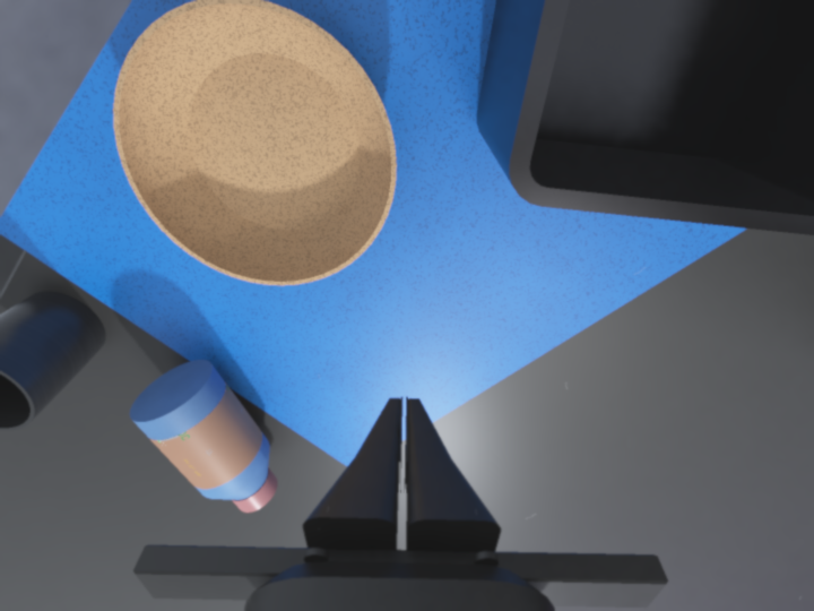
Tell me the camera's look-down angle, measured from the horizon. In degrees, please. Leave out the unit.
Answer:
58
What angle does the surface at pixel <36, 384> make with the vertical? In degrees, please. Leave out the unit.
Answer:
0
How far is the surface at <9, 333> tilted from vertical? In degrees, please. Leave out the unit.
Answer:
0
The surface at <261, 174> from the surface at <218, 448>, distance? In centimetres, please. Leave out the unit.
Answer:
16
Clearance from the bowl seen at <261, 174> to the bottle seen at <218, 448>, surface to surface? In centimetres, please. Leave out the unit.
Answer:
8
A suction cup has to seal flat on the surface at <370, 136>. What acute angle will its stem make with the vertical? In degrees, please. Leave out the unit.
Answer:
47
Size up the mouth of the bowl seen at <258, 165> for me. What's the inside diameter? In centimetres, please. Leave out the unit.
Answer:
11
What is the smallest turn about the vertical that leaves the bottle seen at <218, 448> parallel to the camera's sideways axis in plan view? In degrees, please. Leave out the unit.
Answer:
71
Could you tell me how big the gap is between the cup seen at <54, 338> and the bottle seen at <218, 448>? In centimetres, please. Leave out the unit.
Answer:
3
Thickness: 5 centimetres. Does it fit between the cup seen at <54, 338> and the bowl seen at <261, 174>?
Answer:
yes
